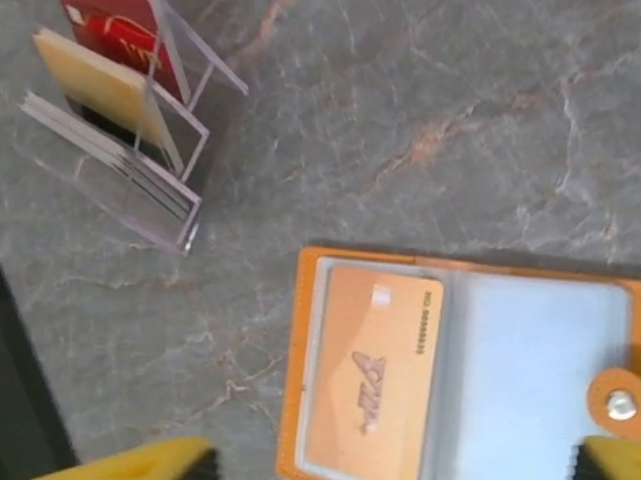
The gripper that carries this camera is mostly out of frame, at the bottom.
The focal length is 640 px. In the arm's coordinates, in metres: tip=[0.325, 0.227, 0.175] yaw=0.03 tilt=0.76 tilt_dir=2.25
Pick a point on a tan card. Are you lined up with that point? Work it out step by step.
Tan card: pixel (377, 350)
Spot straight below the gripper: (602, 373)
Offset right in the image ≈ -0.093 m
Offset up in the image ≈ 0.004 m
Image right, in the arm's axes = (cos(yaw), sin(yaw)) = (cos(0.03), sin(0.03)) = (1.000, 0.030)
Image up, in the arm's axes = (-sin(yaw), cos(yaw)) = (-0.030, 1.000)
Move = offset right × image right + offset up × image up = -0.093 × (1.000, 0.030) + 0.004 × (-0.030, 1.000) = (-0.093, 0.001) m
Goal = tip + move = (0.325, 0.227) + (-0.093, 0.001) = (0.232, 0.228) m
Length of the move = √((-0.093)² + 0.001²) = 0.093 m
Lined up (within 0.02 m)? 0.093 ≥ 0.02, so no
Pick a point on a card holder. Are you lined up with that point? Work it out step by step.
Card holder: pixel (449, 383)
Spot straight below the gripper: (602, 373)
Offset right in the image ≈ -0.060 m
Offset up in the image ≈ -0.007 m
Image right, in the arm's axes = (cos(yaw), sin(yaw)) = (cos(0.03), sin(0.03)) = (1.000, 0.030)
Image up, in the arm's axes = (-sin(yaw), cos(yaw)) = (-0.030, 1.000)
Move = offset right × image right + offset up × image up = -0.060 × (1.000, 0.030) + (-0.007) × (-0.030, 1.000) = (-0.060, -0.009) m
Goal = tip + move = (0.325, 0.227) + (-0.060, -0.009) = (0.265, 0.218) m
Length of the move = √((-0.060)² + (-0.009)²) = 0.061 m
Lined up (within 0.02 m)? 0.061 ≥ 0.02, so no
